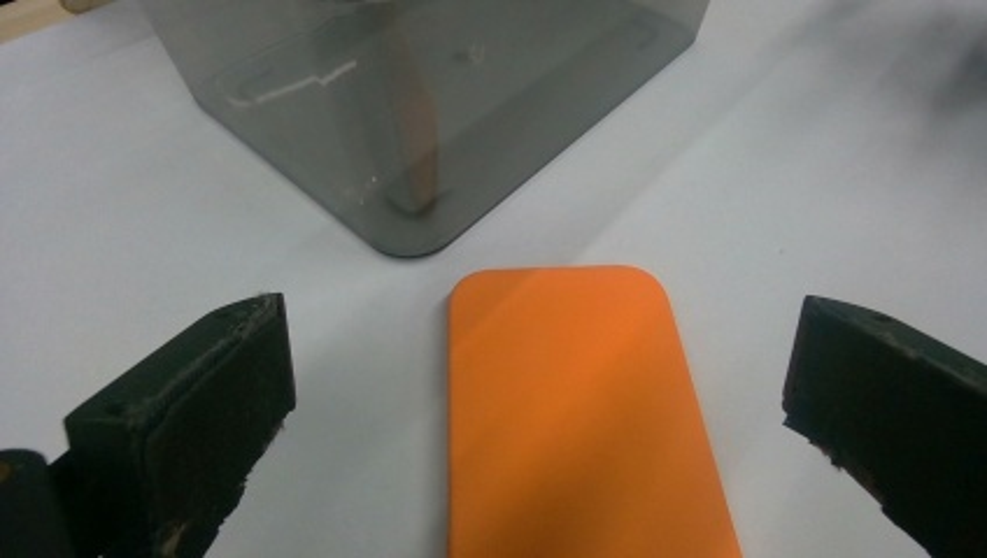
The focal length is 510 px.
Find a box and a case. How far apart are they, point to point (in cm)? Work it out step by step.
Box: pixel (408, 96), depth ≈ 13.6 cm
Case: pixel (583, 408), depth ≈ 15.0 cm
Gap in the image plane ≈ 10.1 cm
Depth gap = 15.0 − 13.6 = 1.4 cm
Straight-line distance = √(gap in the image plane² + depth gap²) = √(10.1² + 1.4²) = 10.2 cm
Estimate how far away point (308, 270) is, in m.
0.190
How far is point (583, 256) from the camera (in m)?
0.195
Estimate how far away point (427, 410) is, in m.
0.162
